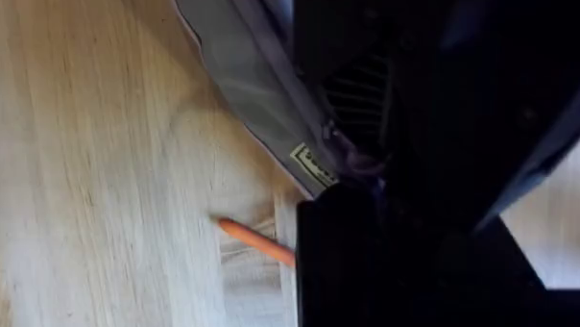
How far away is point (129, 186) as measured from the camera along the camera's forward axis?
0.274 meters

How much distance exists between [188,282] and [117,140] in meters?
0.125

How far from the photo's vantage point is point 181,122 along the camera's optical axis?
26.6 centimetres

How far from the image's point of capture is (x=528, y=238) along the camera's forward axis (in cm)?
26.2

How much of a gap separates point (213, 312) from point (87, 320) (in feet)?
0.353

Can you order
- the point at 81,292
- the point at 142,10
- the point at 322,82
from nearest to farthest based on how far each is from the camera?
1. the point at 322,82
2. the point at 142,10
3. the point at 81,292

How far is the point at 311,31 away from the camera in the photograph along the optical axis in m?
0.120

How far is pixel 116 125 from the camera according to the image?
270mm

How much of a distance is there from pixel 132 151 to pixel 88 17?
0.340ft

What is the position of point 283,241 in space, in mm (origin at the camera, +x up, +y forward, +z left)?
(-61, 272, 5)

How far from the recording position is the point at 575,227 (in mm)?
259

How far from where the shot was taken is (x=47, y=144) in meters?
0.274

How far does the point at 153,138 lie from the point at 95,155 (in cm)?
4.9

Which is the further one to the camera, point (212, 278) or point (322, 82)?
point (212, 278)

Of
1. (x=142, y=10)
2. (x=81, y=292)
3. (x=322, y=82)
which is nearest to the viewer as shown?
(x=322, y=82)

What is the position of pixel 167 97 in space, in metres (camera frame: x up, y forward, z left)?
(0.050, 0.265, 0.093)

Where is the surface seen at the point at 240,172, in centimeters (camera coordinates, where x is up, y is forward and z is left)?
(-0.7, 26.8, 3.8)

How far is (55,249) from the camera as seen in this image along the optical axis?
283mm

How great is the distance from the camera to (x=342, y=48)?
0.367ft

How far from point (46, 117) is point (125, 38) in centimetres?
8.9

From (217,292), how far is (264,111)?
16.4 centimetres

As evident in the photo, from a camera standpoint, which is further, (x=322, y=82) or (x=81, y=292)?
(x=81, y=292)
